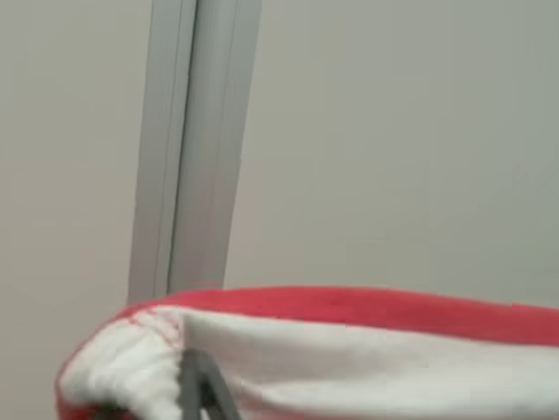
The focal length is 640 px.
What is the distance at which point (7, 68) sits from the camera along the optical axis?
339 mm

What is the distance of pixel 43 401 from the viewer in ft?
1.245

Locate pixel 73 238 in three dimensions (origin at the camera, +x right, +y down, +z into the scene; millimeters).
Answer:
(-124, 16, 377)

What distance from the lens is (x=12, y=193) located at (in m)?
0.351

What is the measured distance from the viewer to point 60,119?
1.188 ft

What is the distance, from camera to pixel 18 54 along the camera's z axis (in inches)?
13.47

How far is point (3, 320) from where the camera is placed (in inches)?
14.03

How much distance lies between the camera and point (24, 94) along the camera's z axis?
0.347m

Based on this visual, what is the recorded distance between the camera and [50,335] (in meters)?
0.376

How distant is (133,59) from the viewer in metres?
0.381
